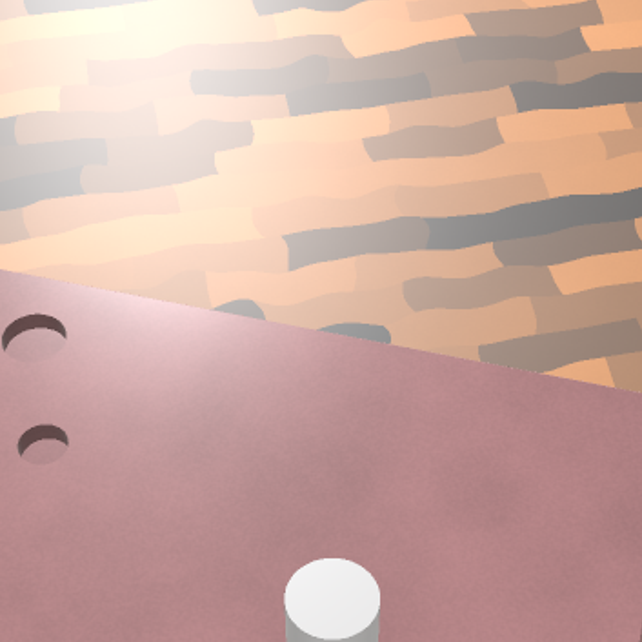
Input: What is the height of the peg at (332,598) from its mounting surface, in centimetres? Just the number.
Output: 1.5
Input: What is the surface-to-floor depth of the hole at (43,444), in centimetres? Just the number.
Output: 0.5
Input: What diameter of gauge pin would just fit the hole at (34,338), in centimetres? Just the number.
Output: 1.4
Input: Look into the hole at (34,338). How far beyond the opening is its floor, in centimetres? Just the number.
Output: 0.5
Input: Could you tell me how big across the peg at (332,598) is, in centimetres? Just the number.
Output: 1.7
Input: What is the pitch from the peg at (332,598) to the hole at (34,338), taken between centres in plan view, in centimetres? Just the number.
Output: 9.9
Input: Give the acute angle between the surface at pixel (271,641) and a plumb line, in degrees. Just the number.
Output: 90
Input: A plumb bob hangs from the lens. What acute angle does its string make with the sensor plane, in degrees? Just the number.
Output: 48
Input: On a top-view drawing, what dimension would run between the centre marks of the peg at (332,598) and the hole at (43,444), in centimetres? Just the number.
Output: 7.5
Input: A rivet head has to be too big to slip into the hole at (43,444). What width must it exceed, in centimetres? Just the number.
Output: 1.0
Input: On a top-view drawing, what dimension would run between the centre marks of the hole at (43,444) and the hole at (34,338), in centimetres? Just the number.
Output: 2.9
